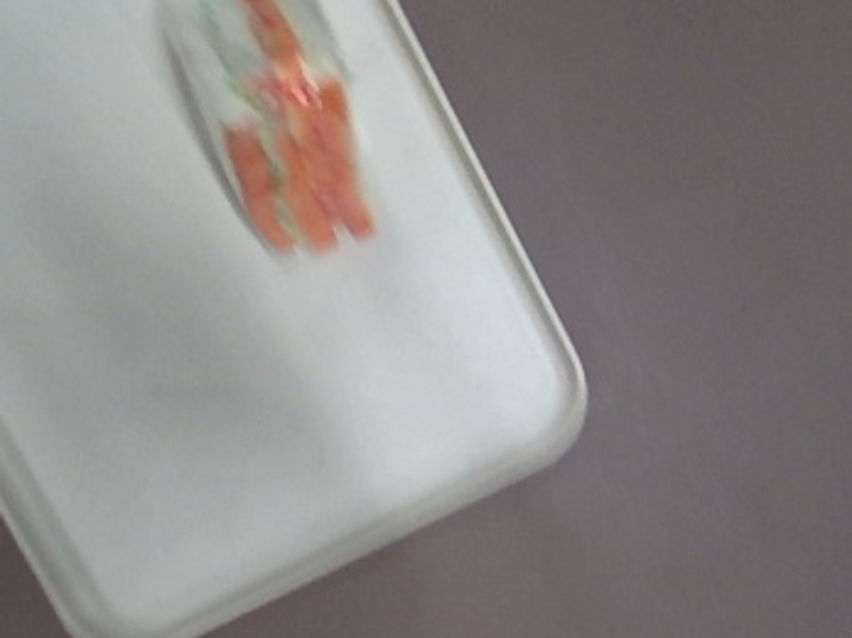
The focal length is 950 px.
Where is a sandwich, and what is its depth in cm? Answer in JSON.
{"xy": [271, 96], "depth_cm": 41.1}
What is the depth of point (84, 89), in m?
0.423
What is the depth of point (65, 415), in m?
0.443
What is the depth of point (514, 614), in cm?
44.5
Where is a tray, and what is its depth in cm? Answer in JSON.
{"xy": [47, 295], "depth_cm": 43.6}
